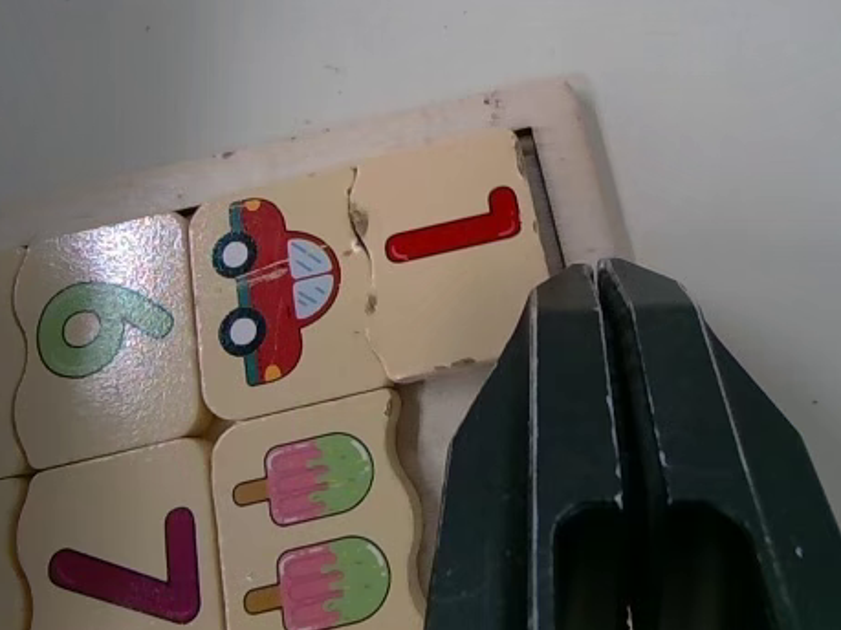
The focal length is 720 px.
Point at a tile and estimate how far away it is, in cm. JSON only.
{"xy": [105, 295], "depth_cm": 11.2}
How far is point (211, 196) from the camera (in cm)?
11.8
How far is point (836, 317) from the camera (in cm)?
11.0
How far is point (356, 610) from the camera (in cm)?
9.7
